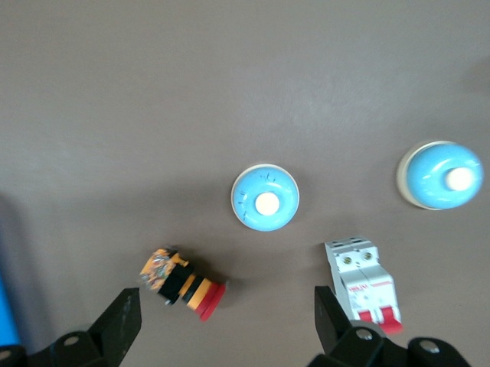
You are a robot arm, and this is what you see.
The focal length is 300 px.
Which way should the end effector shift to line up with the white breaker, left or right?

Right!

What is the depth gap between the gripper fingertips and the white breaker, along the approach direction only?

Estimated 64 mm.

